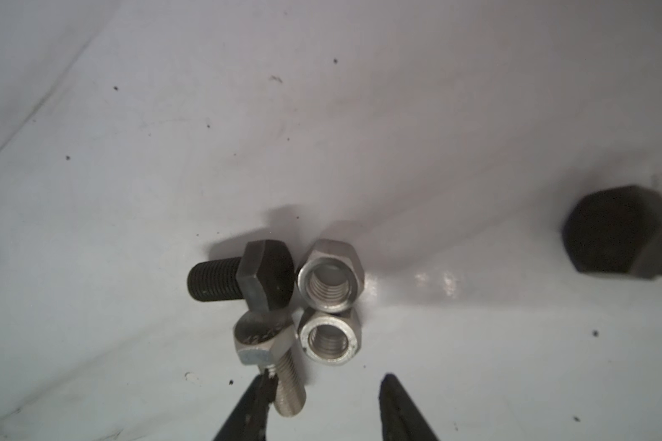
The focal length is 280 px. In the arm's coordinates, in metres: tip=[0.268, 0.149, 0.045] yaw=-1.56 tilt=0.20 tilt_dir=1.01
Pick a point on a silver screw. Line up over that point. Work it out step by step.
Silver screw: pixel (275, 361)
Going straight down, the gripper lands at: (330, 337)
Error right in the image ≈ -0.020 m
Error up in the image ≈ -0.003 m
Image right, in the arm's axes = (cos(yaw), sin(yaw)) = (cos(-1.56), sin(-1.56)) = (0.011, -1.000)
Image up, in the arm's axes = (-sin(yaw), cos(yaw)) = (1.000, 0.011)
Move = error right * image right + error up * image up = -0.020 * (0.011, -1.000) + (-0.003) * (1.000, 0.011) = (-0.003, 0.020) m
New position = tip + move = (0.268, 0.149) + (-0.003, 0.020) = (0.265, 0.169) m
Length of the move = sqrt((-0.003)^2 + 0.020^2) = 0.02022 m
Lined up before moving (within 0.02 m)? 0.02022 >= 0.02, so no
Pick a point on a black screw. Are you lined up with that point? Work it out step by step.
Black screw: pixel (241, 281)
Going straight down, the gripper lands at: (330, 337)
Error right in the image ≈ -0.029 m
Error up in the image ≈ 0.031 m
Image right, in the arm's axes = (cos(yaw), sin(yaw)) = (cos(-1.56), sin(-1.56)) = (0.011, -1.000)
Image up, in the arm's axes = (-sin(yaw), cos(yaw)) = (1.000, 0.011)
Move = error right * image right + error up * image up = -0.029 * (0.011, -1.000) + 0.031 * (1.000, 0.011) = (0.031, 0.029) m
New position = tip + move = (0.268, 0.149) + (0.031, 0.029) = (0.299, 0.178) m
Length of the move = sqrt(0.031^2 + 0.029^2) = 0.042 m
Lined up (within 0.02 m)? 0.042 >= 0.02, so no
